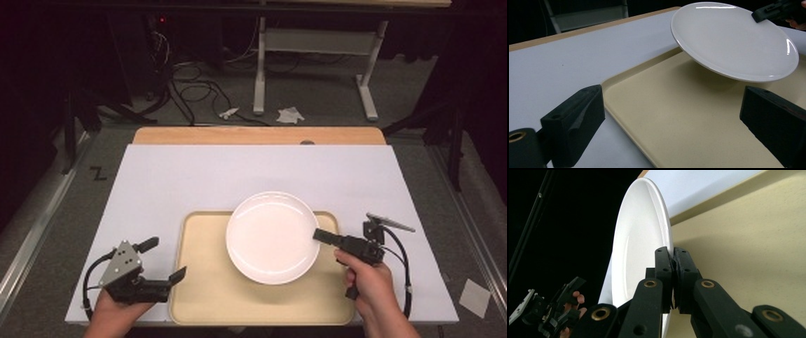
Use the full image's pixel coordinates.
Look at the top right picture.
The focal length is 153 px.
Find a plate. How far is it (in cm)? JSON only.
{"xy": [733, 38], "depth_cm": 26.8}
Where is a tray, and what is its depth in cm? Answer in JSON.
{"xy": [690, 115], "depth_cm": 21.2}
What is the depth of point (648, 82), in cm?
26.0
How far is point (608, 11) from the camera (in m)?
1.60
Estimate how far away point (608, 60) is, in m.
0.31
